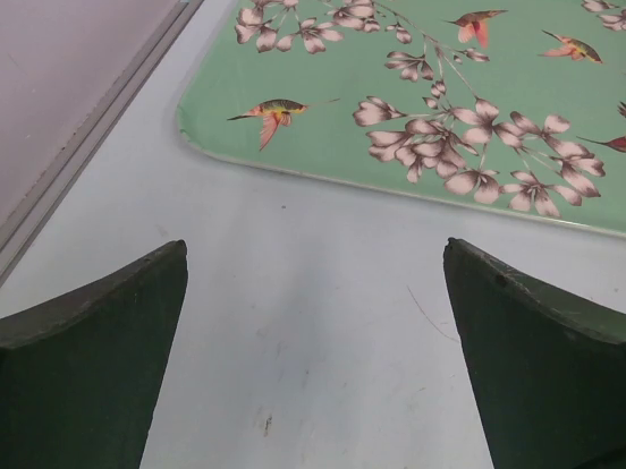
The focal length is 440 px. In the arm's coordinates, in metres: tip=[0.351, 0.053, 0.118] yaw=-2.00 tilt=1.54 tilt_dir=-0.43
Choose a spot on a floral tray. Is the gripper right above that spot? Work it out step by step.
Floral tray: pixel (500, 86)
Spot straight below the gripper: (317, 357)
Offset right in the picture: about 0.145 m
Offset up in the picture: about 0.209 m
Picture right, in the arm's axes = (cos(yaw), sin(yaw)) = (cos(-2.00), sin(-2.00)) = (-0.416, -0.909)
Picture up, in the arm's axes = (-sin(yaw), cos(yaw)) = (0.909, -0.416)
Move = offset right * picture right + offset up * picture up = 0.145 * (-0.416, -0.909) + 0.209 * (0.909, -0.416) = (0.130, -0.219) m
Goal = tip + move = (0.351, 0.053) + (0.130, -0.219) = (0.481, -0.166) m
Length of the move = sqrt(0.130^2 + (-0.219)^2) = 0.255 m
Lined up (within 0.02 m)? 0.255 >= 0.02, so no
